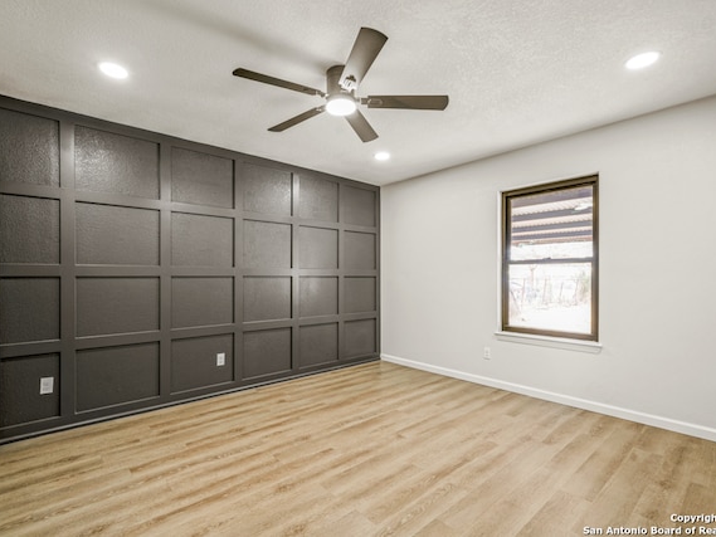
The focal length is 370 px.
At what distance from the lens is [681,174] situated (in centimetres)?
309

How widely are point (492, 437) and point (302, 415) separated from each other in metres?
1.62

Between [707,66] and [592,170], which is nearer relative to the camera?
[707,66]

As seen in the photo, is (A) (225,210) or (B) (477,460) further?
(A) (225,210)

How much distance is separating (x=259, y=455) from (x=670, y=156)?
13.2 ft

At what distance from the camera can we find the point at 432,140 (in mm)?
3822

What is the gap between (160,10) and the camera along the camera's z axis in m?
1.96

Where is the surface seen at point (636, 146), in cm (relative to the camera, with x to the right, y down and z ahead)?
(243, -107, 332)

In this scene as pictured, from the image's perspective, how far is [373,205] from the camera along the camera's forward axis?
5.66 meters

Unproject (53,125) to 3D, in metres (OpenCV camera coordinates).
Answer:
(-2.50, -1.18, 3.02)

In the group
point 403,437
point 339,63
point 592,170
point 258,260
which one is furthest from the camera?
point 258,260

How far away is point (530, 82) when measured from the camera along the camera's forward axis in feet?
8.88

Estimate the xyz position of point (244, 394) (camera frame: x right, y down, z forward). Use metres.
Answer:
(-1.22, 1.35, 3.99)

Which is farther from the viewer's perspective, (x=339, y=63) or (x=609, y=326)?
(x=609, y=326)

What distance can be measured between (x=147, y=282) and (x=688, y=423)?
188 inches

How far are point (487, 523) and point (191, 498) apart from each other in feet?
5.35

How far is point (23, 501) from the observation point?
6.79 feet

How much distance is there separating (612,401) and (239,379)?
3.67 metres

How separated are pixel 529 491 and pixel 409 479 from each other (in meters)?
0.70

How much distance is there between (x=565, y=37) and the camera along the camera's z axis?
2205 millimetres

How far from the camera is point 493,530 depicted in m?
1.90

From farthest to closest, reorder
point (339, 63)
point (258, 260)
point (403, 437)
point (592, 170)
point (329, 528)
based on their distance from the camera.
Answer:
point (258, 260), point (592, 170), point (403, 437), point (339, 63), point (329, 528)

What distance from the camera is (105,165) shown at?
3280mm
